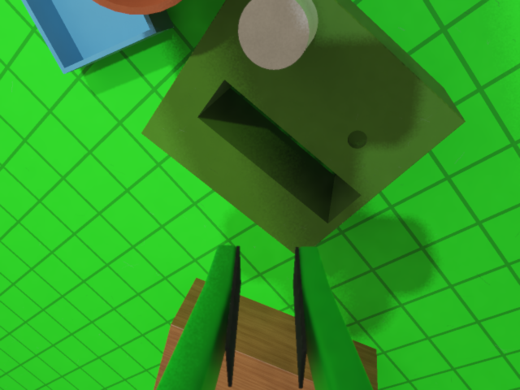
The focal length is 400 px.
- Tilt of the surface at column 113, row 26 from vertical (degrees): 90
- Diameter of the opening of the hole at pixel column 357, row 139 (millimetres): 10
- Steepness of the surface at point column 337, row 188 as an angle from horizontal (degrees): 90
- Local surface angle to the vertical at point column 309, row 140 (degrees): 90
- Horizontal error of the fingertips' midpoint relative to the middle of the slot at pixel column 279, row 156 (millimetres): 14
